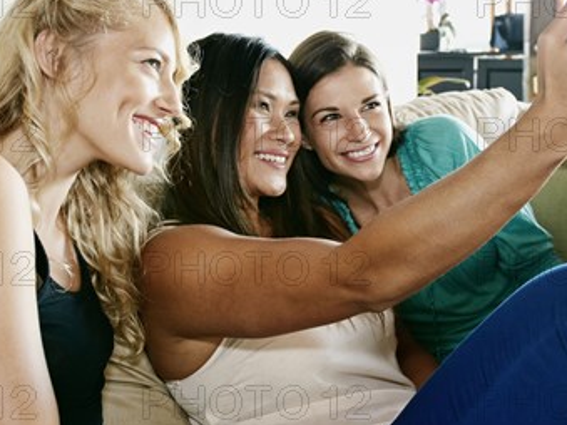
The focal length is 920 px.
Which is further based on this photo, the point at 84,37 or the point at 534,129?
the point at 84,37

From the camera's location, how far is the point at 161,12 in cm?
119

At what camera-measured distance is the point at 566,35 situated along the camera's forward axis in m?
0.90

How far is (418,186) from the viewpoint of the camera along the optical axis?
180cm

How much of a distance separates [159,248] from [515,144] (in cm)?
53

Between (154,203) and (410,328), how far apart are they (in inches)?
22.4

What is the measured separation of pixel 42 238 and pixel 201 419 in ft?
1.21

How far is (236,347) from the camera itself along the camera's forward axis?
1293 mm

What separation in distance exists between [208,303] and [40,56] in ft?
1.22

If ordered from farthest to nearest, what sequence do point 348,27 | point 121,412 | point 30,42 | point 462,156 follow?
point 348,27
point 462,156
point 121,412
point 30,42

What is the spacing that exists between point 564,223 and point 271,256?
1.12 meters

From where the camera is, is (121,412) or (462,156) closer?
(121,412)

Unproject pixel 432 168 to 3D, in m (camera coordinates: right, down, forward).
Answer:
(0.29, -0.09, 1.81)

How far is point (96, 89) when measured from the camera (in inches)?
43.4

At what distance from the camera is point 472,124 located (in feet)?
7.12

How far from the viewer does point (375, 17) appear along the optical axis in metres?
2.43

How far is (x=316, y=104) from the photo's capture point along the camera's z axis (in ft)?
5.54

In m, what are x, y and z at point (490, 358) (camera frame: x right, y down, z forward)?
(0.26, 0.18, 1.15)

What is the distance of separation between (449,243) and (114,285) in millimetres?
486

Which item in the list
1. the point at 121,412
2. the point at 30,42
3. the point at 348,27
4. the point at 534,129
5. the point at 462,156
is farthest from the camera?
the point at 348,27

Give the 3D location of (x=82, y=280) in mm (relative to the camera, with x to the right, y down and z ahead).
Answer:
(-260, 87, 1201)

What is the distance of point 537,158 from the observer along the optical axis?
940 mm

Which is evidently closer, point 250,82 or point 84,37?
point 84,37
